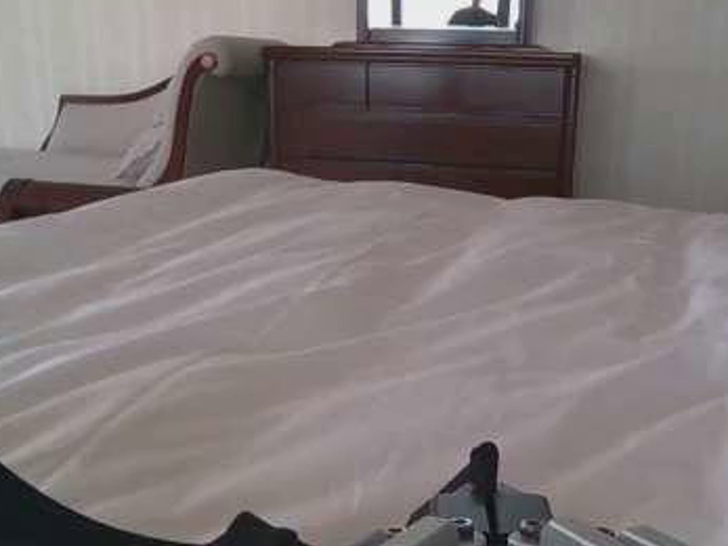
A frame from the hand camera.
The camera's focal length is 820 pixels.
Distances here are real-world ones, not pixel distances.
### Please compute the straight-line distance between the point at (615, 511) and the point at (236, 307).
Around 1.4 feet.

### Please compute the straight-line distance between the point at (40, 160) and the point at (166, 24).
Around 2.6 feet.

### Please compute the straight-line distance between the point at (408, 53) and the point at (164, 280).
Around 7.3 feet.

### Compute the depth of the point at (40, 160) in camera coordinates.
Around 11.7 feet.

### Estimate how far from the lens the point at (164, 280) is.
Around 2.9 feet.

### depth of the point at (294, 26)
Around 11.6 feet.

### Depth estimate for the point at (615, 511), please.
Around 1.5 feet.

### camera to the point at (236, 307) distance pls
Around 2.5 feet.

